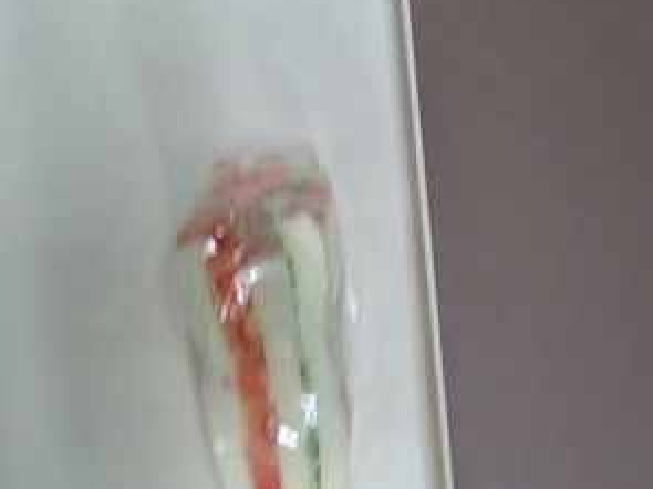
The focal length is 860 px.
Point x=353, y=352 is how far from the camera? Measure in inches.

Roughly 14.2 inches.

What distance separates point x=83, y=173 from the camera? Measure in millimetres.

About 366 millimetres.

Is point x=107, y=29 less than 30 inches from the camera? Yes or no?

yes

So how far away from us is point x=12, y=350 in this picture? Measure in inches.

14.0 inches.

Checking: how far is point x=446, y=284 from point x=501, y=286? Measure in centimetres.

Looks like 2.3 centimetres.

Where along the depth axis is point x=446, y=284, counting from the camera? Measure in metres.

That's 0.367 metres.

